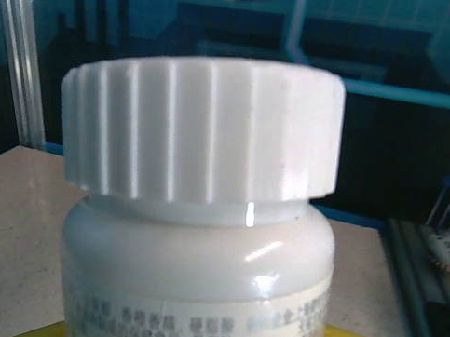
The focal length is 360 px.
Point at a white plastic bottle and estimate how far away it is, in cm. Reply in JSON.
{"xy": [197, 248], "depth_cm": 4.5}
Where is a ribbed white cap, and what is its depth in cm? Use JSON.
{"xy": [173, 129], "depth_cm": 4.1}
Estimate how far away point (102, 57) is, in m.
0.67
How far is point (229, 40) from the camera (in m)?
0.58
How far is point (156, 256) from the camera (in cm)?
4.5
